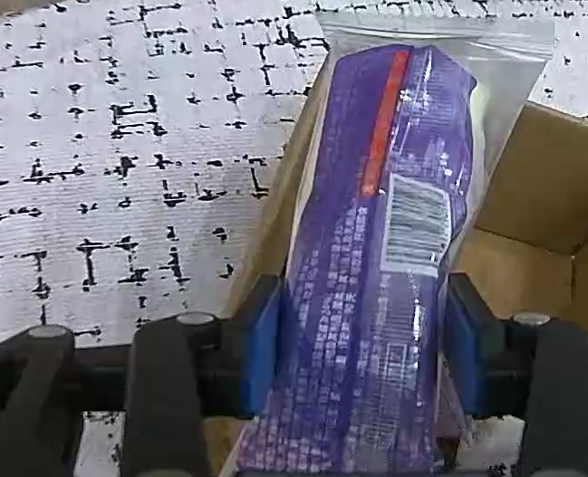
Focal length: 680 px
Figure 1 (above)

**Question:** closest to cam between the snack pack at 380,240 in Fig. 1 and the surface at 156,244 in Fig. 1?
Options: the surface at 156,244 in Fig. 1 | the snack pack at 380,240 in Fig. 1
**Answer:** the snack pack at 380,240 in Fig. 1

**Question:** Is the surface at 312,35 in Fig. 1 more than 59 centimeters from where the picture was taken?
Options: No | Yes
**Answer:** No

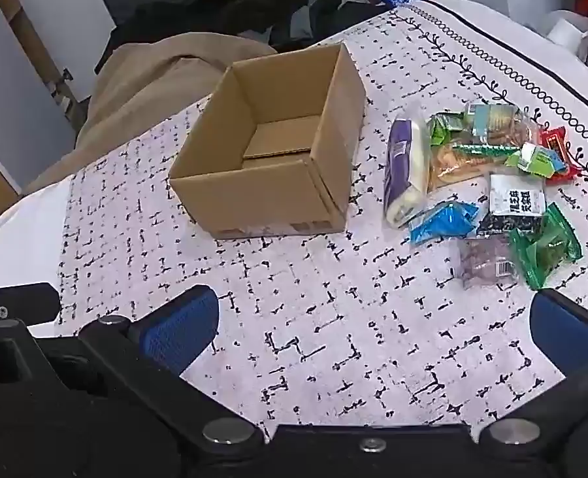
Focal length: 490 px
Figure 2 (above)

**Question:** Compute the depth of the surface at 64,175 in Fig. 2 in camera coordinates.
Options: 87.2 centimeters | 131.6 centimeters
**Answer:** 87.2 centimeters

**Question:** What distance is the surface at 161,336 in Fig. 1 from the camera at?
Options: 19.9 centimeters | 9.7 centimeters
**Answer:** 9.7 centimeters

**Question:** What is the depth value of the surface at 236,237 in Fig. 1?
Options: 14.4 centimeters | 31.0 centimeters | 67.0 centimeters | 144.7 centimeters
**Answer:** 31.0 centimeters

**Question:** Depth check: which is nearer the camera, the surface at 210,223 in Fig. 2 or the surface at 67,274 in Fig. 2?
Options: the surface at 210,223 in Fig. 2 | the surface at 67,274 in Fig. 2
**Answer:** the surface at 210,223 in Fig. 2

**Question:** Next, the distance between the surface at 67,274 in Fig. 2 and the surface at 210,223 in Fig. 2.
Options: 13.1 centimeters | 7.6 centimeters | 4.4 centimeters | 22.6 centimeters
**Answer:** 22.6 centimeters

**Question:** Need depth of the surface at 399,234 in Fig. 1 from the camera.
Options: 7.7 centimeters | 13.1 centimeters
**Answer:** 13.1 centimeters

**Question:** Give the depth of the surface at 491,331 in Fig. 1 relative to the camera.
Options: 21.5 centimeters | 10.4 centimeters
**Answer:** 10.4 centimeters

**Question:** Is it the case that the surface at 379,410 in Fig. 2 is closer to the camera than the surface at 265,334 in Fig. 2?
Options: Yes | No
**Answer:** Yes

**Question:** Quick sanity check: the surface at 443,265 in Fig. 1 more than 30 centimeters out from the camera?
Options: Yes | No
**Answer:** No

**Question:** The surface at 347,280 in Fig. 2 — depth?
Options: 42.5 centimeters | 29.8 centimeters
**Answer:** 42.5 centimeters

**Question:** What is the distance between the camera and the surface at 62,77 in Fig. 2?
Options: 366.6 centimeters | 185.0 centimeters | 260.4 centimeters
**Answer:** 185.0 centimeters

